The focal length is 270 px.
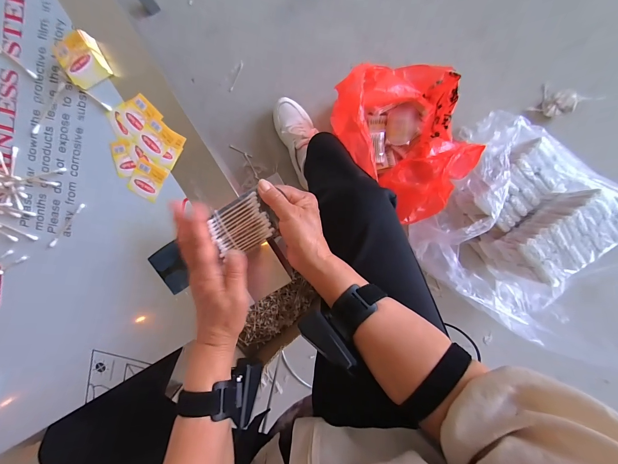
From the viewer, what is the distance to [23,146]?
1.119 feet

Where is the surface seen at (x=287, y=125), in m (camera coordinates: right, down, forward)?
(-0.055, -0.273, 0.699)

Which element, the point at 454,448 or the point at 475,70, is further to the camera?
the point at 475,70

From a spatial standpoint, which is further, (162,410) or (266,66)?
(266,66)

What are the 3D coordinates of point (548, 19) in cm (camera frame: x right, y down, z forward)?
(58.7, -51.9, 66.6)

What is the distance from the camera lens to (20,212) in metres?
0.35

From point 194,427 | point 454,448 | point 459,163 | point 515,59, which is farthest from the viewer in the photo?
point 515,59

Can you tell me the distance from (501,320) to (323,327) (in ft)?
1.62

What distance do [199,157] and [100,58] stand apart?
0.501ft

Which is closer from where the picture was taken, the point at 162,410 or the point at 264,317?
the point at 162,410

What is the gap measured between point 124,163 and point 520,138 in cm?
79.2

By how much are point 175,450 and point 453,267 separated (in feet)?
1.84

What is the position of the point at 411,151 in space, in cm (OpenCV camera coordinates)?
(24.3, -19.0, 64.5)

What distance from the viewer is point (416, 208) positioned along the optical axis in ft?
1.91

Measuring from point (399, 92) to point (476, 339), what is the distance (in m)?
0.71

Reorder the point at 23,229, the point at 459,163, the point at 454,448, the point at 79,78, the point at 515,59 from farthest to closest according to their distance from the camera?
the point at 515,59
the point at 459,163
the point at 23,229
the point at 79,78
the point at 454,448

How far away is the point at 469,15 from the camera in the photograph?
70.0 cm

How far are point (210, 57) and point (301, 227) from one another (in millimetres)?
714

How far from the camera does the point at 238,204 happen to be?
0.34m

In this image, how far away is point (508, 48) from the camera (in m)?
0.71

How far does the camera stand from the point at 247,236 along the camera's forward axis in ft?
1.13

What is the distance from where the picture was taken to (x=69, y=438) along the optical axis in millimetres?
375

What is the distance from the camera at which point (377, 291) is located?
30.1cm
